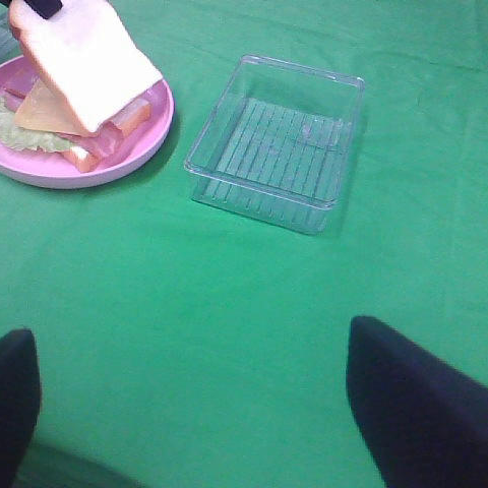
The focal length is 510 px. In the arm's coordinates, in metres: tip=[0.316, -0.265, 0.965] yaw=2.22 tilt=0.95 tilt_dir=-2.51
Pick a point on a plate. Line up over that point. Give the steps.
Plate: pixel (38, 168)
Going straight down, the gripper lands at: (165, 486)
Offset right in the picture ≈ -0.123 m
Offset up in the picture ≈ 0.272 m
Picture right, in the arm's axes = (cos(yaw), sin(yaw)) = (cos(2.22), sin(2.22)) = (-0.605, 0.797)
Picture up, in the arm's axes = (-sin(yaw), cos(yaw)) = (-0.797, -0.605)
Move = offset right × picture right + offset up × picture up = -0.123 × (-0.605, 0.797) + 0.272 × (-0.797, -0.605) = (-0.142, -0.263) m
Target = tip + move = (0.316, -0.265) + (-0.142, -0.263) = (0.174, -0.528) m
Length of the move = √((-0.142)² + (-0.263)²) = 0.299 m
Lined up to begin with (within 0.02 m)? 0.299 ≥ 0.02, so no
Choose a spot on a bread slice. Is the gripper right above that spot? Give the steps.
Bread slice: pixel (82, 53)
Going straight down, the gripper lands at: (165, 486)
Offset right in the picture ≈ -0.080 m
Offset up in the picture ≈ 0.343 m
Picture right, in the arm's axes = (cos(yaw), sin(yaw)) = (cos(2.22), sin(2.22)) = (-0.605, 0.797)
Picture up, in the arm's axes = (-sin(yaw), cos(yaw)) = (-0.797, -0.605)
Move = offset right × picture right + offset up × picture up = -0.080 × (-0.605, 0.797) + 0.343 × (-0.797, -0.605) = (-0.225, -0.271) m
Target = tip + move = (0.316, -0.265) + (-0.225, -0.271) = (0.091, -0.536) m
Length of the move = √((-0.225)² + (-0.271)²) = 0.352 m
Lined up (within 0.02 m)? 0.352 ≥ 0.02, so no
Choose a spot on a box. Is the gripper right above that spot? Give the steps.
Box: pixel (268, 157)
Going straight down, the gripper lands at: (165, 486)
Offset right in the picture ≈ 0.101 m
Offset up in the picture ≈ 0.300 m
Picture right, in the arm's axes = (cos(yaw), sin(yaw)) = (cos(2.22), sin(2.22)) = (-0.605, 0.797)
Picture up, in the arm's axes = (-sin(yaw), cos(yaw)) = (-0.797, -0.605)
Move = offset right × picture right + offset up × picture up = 0.101 × (-0.605, 0.797) + 0.300 × (-0.797, -0.605) = (-0.300, -0.101) m
Target = tip + move = (0.316, -0.265) + (-0.300, -0.101) = (0.016, -0.366) m
Length of the move = √((-0.300)² + (-0.101)²) = 0.317 m
Lined up (within 0.02 m)? 0.317 ≥ 0.02, so no
